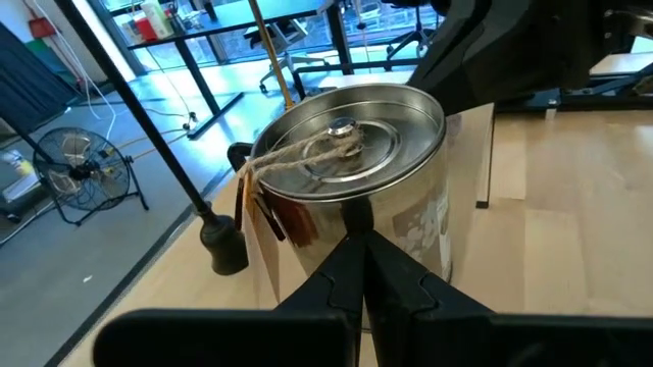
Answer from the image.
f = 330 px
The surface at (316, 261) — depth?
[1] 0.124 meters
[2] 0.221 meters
[1]
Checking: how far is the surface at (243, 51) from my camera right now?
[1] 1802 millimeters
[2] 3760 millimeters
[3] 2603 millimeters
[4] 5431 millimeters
[2]
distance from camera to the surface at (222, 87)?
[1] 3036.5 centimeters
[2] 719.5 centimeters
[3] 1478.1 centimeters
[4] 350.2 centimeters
[4]
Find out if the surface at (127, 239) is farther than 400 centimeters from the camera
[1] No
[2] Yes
[1]
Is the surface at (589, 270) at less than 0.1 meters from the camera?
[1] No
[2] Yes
[1]
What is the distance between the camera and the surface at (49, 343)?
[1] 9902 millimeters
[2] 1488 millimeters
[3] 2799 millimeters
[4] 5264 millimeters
[2]
